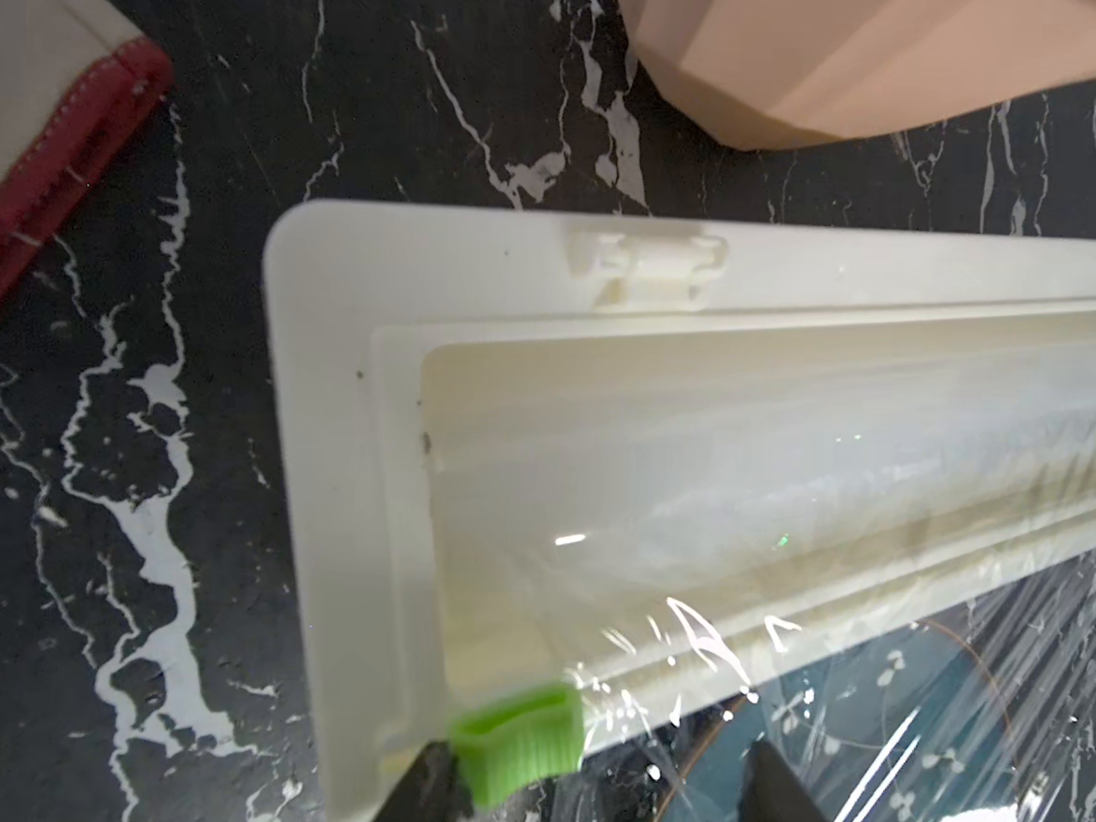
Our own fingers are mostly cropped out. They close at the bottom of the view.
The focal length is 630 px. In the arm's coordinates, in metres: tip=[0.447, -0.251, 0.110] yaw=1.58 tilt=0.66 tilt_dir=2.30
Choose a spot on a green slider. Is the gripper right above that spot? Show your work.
Green slider: pixel (522, 741)
Where the gripper would land: (574, 745)
Error right in the image ≈ -0.009 m
Error up in the image ≈ 0.004 m
Image right, in the arm's axes = (cos(yaw), sin(yaw)) = (cos(1.58), sin(1.58)) = (-0.009, 1.000)
Image up, in the arm's axes = (-sin(yaw), cos(yaw)) = (-1.000, -0.009)
Move = error right × image right + error up × image up = -0.009 × (-0.009, 1.000) + 0.004 × (-1.000, -0.009) = (-0.004, -0.009) m
New position = tip + move = (0.447, -0.251) + (-0.004, -0.009) = (0.443, -0.260) m
Length of the move = √((-0.004)² + (-0.009)²) = 0.010 m
Lined up (within 0.02 m)? 0.010 < 0.02, so yes
